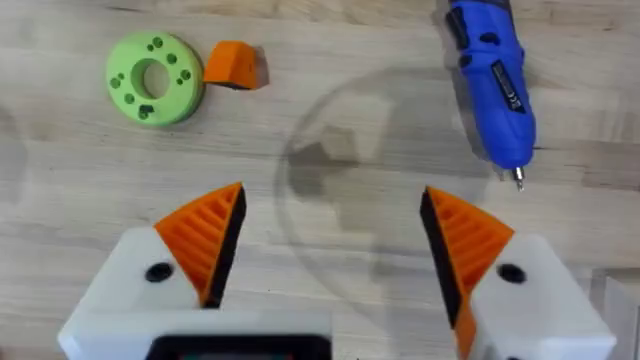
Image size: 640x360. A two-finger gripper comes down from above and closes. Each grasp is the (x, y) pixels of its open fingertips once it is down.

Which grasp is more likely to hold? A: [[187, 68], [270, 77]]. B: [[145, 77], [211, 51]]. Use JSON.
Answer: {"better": "A", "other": "finger_hits_object"}

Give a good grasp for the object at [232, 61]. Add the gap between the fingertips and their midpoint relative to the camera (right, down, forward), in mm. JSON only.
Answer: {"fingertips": [[227, 110], [228, 21]], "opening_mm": 71, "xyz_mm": [-80, -89, 304]}

